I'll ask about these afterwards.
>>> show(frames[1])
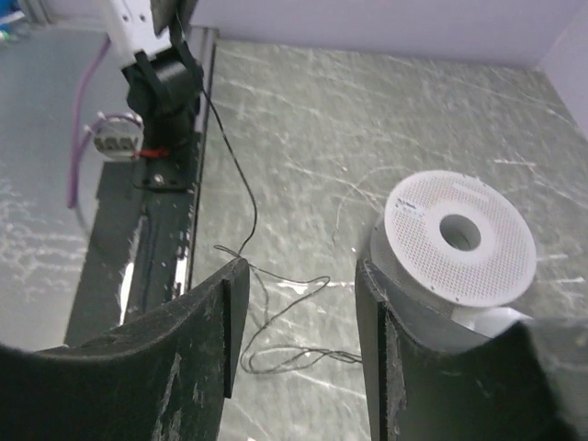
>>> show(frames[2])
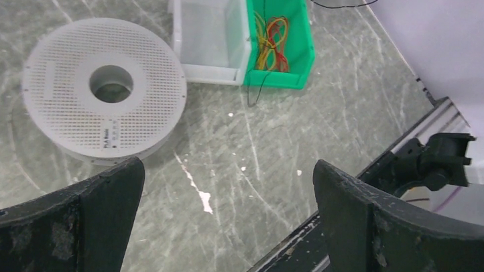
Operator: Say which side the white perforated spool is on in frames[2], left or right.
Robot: left
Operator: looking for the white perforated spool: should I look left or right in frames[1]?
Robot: right
